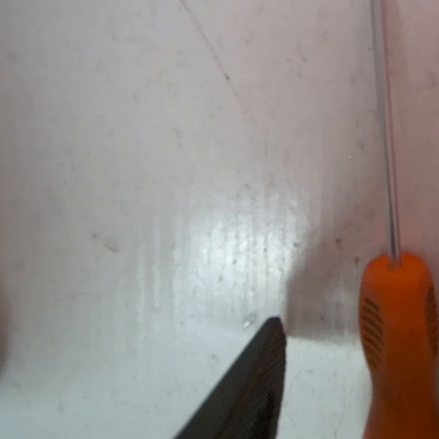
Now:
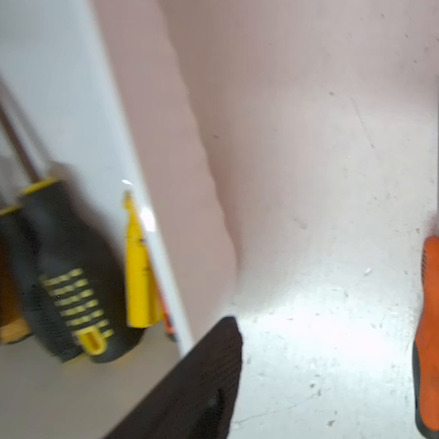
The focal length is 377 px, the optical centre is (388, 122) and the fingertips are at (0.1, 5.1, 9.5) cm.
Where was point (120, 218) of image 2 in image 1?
out of view
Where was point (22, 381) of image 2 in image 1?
out of view
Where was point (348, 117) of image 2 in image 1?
[165, 16]
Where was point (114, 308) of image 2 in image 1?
out of view
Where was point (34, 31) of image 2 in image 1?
out of view
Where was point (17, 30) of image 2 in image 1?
out of view
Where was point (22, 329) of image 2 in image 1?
out of view
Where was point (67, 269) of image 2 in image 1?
out of view
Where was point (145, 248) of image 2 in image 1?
out of view
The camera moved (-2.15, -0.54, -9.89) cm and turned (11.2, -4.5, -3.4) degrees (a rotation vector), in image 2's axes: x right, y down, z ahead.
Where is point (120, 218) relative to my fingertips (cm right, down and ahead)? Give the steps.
Match in image 1: out of view, so can't triangulate
Depth by eye ≈ 20.6 cm
Right of the camera ≈ -14.7 cm
Down from the camera ≈ 4.9 cm
From the fingertips = (right, down, depth) − fingertips = (-14.7, 4.9, 20.6) − (0.1, 5.1, 9.5) = (-14.8, -0.2, 11.1) cm
Between the fingers? no
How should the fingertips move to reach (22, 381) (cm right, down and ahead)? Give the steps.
Match in image 1: out of view, so can't triangulate
Depth by eye ≈ 19.1 cm
Right of the camera ≈ -18.6 cm
Down from the camera ≈ 12.3 cm
From the fingertips = (right, down, depth) − fingertips = (-18.6, 12.3, 19.1) − (0.1, 5.1, 9.5) = (-18.7, 7.2, 9.6) cm
Between the fingers? no
